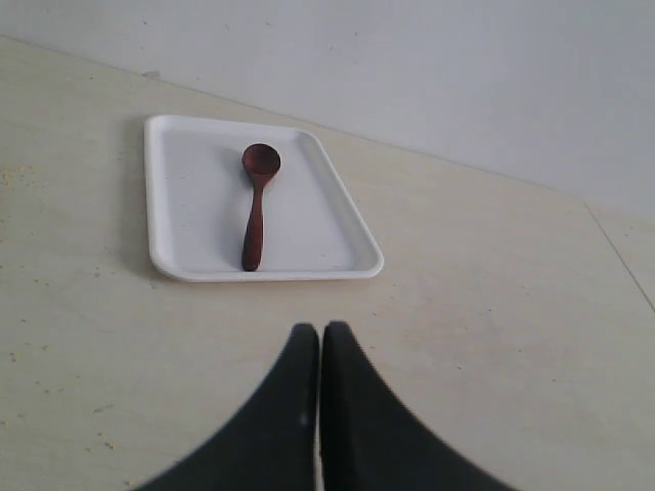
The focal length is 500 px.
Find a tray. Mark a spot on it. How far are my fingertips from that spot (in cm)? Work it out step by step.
Where the fingertips would meet: at (323, 357), depth ≈ 12.0 cm
Tray: at (317, 235), depth ≈ 47.0 cm
Ahead = object depth - fingertip depth = 47.0 - 12.0 = 35.0 cm
Right of the fingertips ≈ -0.7 cm
Down from the fingertips ≈ -2.1 cm
Total distance = √(ahead² + right² + down²) = √(35.0² + (-0.7)² + (-2.1)²) = 35.1 cm
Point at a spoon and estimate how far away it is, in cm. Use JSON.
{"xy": [260, 159], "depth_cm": 52.7}
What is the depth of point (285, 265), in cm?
42.4
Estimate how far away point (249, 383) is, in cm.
32.4
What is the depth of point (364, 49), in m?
0.608
